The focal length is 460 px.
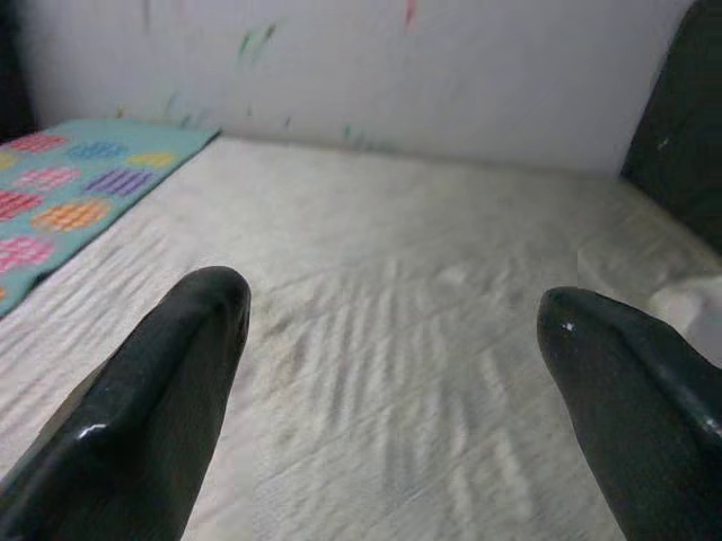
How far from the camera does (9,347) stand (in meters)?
0.554

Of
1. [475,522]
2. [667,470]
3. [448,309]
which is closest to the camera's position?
[667,470]

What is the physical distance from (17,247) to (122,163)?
1.263 feet

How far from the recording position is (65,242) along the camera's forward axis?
2.514ft

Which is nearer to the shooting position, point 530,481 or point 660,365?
point 660,365

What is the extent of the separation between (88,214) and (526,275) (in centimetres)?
80.7

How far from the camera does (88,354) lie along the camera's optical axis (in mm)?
556

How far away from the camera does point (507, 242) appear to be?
0.902 metres

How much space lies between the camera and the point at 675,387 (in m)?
0.062

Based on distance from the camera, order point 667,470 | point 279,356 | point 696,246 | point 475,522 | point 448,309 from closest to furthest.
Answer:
1. point 667,470
2. point 475,522
3. point 279,356
4. point 448,309
5. point 696,246

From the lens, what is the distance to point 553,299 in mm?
94

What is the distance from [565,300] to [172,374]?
0.071m

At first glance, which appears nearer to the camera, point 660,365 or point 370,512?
point 660,365

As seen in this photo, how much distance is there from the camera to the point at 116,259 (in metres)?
0.737

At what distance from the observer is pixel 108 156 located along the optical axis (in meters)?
1.092

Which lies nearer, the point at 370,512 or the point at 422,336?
the point at 370,512

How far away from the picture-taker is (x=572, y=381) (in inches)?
3.51

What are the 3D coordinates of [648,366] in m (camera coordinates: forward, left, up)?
(0.066, -0.041, -0.014)

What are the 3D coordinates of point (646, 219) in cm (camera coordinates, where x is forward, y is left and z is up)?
(106.1, -65.2, 11.8)

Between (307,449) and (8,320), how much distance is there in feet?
1.445

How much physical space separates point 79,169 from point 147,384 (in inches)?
45.44

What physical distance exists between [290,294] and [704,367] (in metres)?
0.654

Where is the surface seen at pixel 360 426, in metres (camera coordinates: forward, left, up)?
(0.500, 0.006, -0.170)
